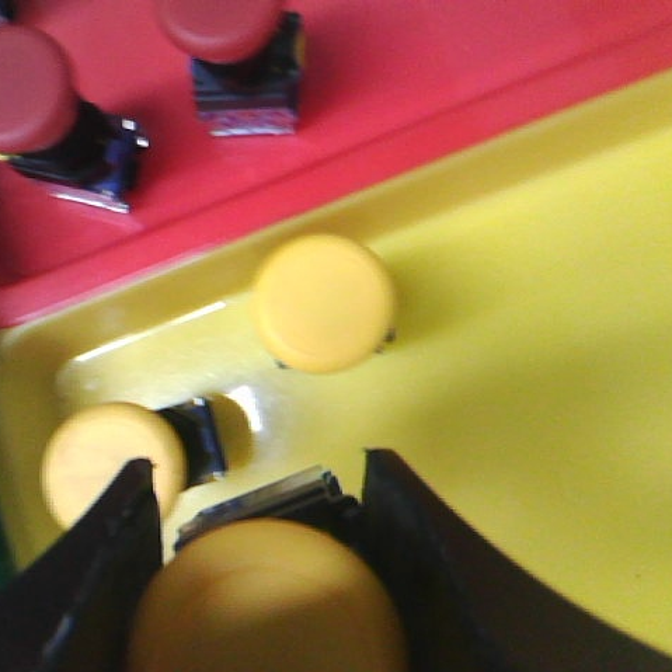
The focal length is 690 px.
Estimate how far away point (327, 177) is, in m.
0.233
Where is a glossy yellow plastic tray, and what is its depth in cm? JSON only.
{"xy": [538, 386], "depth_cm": 24.7}
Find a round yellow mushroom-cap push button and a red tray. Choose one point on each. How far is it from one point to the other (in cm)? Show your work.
Round yellow mushroom-cap push button: at (323, 291), depth ≈ 18.3 cm
Red tray: at (414, 80), depth ≈ 26.2 cm
Difference across the image ≈ 9.3 cm
Depth difference = 26.2 - 18.3 = 7.9 cm
Total distance = √(difference across the image² + depth difference²) = √(9.3² + 7.9²) = 12.2 cm
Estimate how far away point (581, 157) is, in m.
0.251
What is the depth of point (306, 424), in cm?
25.5
